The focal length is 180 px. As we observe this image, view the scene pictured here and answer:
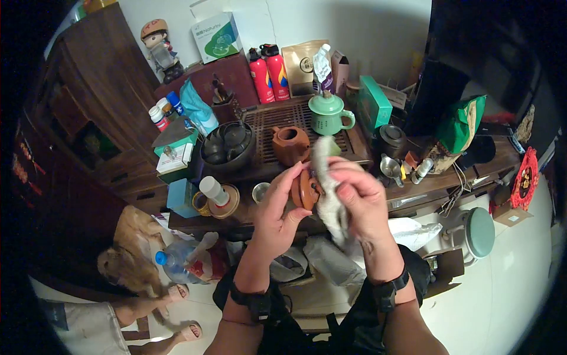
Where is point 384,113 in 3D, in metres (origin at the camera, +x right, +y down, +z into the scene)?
(0.260, -0.189, 0.430)

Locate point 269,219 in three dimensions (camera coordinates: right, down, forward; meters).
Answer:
(-0.026, 0.047, 0.228)

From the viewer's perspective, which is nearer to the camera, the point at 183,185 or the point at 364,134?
the point at 183,185

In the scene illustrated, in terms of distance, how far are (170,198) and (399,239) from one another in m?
0.78

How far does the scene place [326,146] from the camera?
26.8cm

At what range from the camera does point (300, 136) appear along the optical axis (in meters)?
0.44

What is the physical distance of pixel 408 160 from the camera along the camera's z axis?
481 mm

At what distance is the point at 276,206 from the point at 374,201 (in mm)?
126

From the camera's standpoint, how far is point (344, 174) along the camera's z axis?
0.670 ft

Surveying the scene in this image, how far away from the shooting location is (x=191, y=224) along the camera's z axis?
570mm

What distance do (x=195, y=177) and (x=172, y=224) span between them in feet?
0.69

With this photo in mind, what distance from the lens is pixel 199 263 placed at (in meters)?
0.55

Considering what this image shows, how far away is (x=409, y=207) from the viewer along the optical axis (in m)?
0.67

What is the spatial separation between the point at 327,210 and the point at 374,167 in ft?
1.14

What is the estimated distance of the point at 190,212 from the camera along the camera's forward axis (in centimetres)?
50.2

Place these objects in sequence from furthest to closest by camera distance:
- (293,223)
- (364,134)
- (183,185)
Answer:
(364,134)
(183,185)
(293,223)

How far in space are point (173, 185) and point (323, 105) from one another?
0.50 meters

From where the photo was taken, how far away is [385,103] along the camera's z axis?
41.8cm

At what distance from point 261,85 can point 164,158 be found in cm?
44.4

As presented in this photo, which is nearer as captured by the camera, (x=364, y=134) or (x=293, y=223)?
(x=293, y=223)

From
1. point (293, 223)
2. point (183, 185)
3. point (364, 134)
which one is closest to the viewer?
point (293, 223)

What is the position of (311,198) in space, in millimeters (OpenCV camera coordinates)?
(28, 22, 235)
